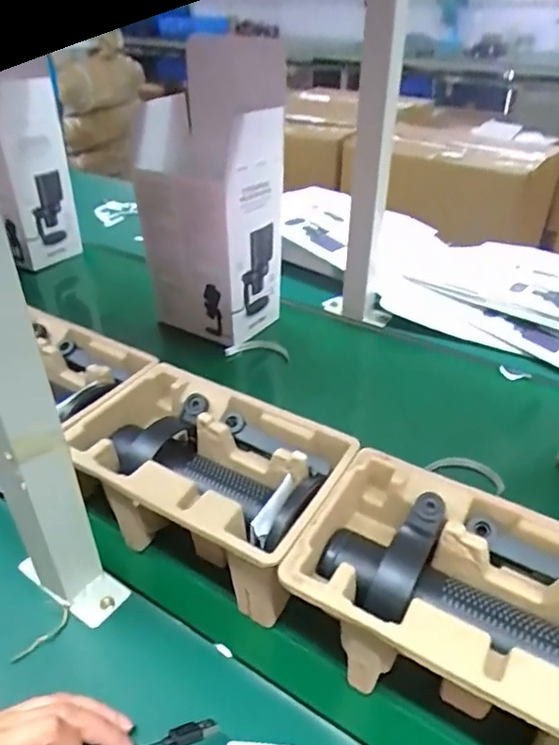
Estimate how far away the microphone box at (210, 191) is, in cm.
76.0
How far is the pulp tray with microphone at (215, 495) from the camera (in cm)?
49.2
